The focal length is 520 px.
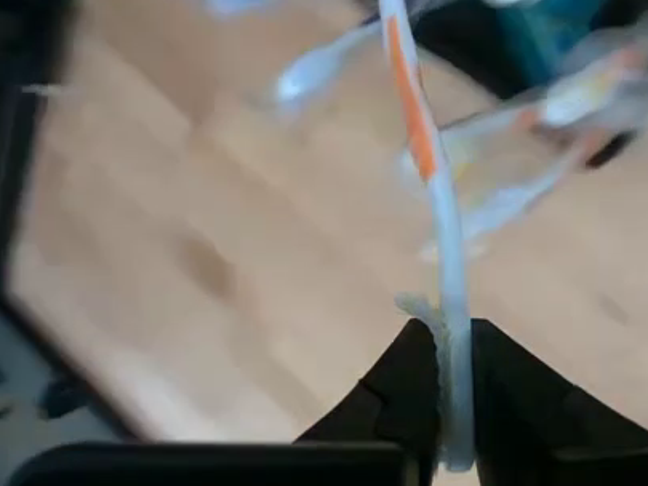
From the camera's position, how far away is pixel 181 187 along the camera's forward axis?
0.52 meters

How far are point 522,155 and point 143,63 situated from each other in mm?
367

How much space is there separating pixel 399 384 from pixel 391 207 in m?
0.33

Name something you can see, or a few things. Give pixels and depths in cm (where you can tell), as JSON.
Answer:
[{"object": "station", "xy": [586, 31], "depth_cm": 27.4}, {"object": "white-and-orange toothbrush", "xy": [424, 151]}]

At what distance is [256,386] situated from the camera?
53.0cm

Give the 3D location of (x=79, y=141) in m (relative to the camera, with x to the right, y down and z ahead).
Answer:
(-0.258, -0.108, 0.595)

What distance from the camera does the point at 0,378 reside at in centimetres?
285.2

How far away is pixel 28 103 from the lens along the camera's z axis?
2.013 ft

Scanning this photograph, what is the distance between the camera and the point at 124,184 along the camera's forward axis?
22.42 inches

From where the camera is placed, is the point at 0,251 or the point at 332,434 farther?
the point at 0,251

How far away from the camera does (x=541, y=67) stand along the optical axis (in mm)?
297

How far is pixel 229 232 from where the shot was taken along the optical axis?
501 mm

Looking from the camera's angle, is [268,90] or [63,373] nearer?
[268,90]

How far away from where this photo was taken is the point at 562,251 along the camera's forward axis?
1.097 feet

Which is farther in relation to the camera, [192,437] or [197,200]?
[192,437]

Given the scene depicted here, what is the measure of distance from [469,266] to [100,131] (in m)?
0.41

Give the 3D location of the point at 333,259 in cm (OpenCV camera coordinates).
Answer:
(1.0, 1.4, 44.2)

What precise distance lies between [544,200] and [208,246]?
1.053ft
